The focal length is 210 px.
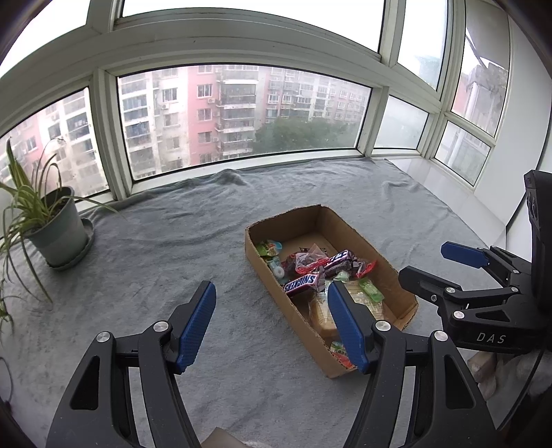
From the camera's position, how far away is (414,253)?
1.366 feet

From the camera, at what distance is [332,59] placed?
434 mm

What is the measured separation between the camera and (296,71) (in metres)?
0.485

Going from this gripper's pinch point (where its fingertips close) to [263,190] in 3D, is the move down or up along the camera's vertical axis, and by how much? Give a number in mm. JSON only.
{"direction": "up", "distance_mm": 134}

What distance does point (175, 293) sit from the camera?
0.296 m

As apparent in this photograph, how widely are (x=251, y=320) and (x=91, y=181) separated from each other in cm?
52.0

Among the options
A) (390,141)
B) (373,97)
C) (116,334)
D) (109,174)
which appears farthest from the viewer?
(390,141)

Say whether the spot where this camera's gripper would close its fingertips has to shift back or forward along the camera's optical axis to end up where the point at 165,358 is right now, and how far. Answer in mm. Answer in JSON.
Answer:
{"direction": "back", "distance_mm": 70}

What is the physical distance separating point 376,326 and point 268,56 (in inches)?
21.65

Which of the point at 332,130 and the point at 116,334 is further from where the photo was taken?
the point at 332,130

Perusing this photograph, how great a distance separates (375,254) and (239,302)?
0.232 metres

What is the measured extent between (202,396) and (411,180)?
3.122 feet

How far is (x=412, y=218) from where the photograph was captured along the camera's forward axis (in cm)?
52.0

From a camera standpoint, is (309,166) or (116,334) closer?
(116,334)

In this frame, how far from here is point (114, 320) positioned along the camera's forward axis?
23.8 centimetres

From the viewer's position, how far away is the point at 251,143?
0.593 metres

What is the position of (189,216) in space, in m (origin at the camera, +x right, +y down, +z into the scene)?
(-0.175, -0.026, 0.429)

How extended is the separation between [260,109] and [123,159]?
39.2 centimetres

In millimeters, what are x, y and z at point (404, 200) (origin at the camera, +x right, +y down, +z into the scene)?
(433, -94, 592)

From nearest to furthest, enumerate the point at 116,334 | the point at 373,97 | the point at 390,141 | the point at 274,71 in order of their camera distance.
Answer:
the point at 116,334, the point at 274,71, the point at 373,97, the point at 390,141

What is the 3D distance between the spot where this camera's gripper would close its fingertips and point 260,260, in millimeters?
161

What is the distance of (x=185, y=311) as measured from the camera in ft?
0.282

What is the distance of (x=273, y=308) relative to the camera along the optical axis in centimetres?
30.0

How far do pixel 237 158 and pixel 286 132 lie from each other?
181 millimetres

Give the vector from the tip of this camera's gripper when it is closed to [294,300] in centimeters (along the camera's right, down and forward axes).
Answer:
(3.4, 7.3, 17.6)

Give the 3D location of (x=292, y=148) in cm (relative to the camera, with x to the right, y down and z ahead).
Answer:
(6.9, -27.2, 67.9)

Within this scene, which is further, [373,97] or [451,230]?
[373,97]
